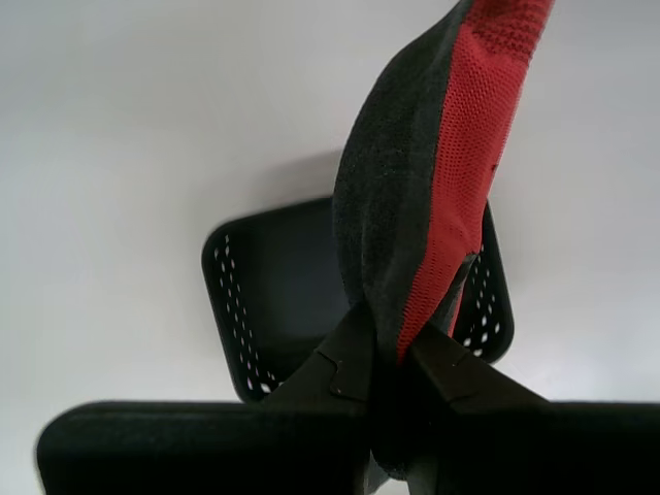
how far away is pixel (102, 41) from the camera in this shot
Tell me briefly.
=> From where the picture was taken, pixel (102, 41) is about 0.29 metres away.
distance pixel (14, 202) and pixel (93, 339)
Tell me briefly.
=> Between pixel (14, 202) and pixel (93, 339), the distance is 0.12 metres.
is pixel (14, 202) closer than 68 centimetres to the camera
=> Yes.
